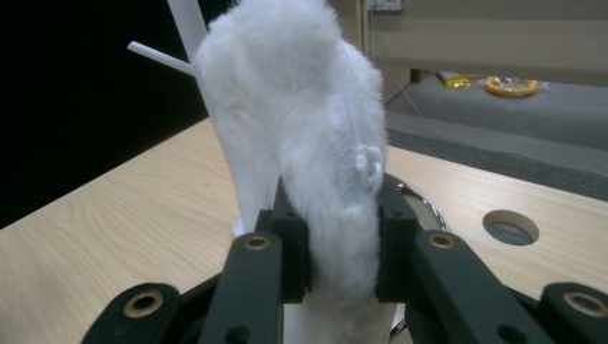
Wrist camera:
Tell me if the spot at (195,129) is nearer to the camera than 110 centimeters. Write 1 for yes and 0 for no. 1
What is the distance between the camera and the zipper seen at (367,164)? 8 centimeters.
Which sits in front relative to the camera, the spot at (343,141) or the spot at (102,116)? The spot at (343,141).
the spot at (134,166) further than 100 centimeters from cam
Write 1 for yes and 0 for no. 0
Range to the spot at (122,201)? 44 centimeters.
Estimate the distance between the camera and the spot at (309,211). 8 centimeters.
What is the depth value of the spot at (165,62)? 24 centimeters.
